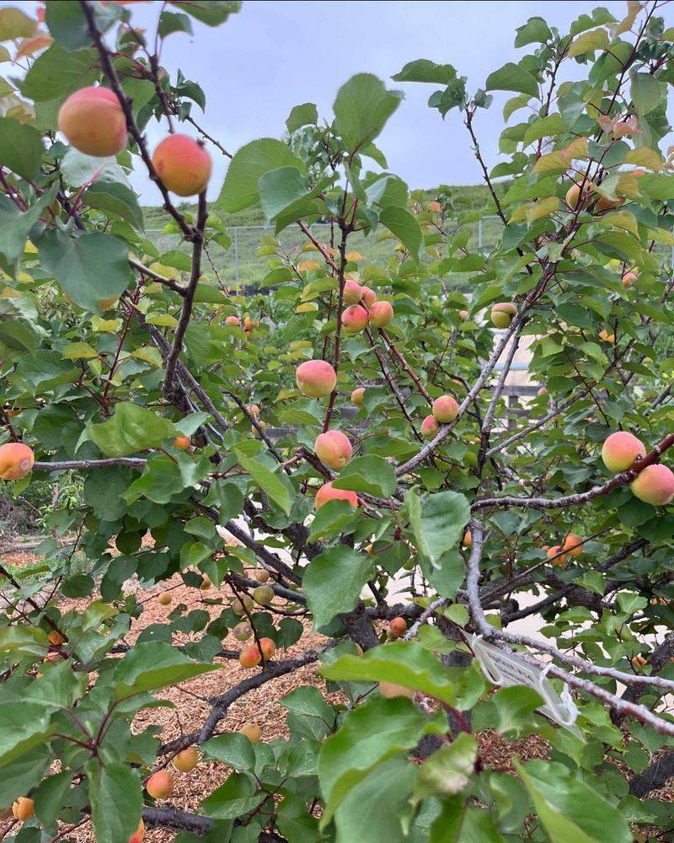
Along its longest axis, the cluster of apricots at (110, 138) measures 10.2 centimetres.
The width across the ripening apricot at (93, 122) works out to 4.0 centimetres.
